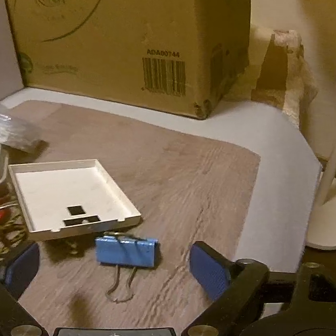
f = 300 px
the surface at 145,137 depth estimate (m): 0.324
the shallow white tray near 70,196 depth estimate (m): 0.232
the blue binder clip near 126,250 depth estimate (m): 0.192
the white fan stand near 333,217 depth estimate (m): 0.811
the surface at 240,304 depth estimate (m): 0.071
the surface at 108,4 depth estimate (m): 0.307
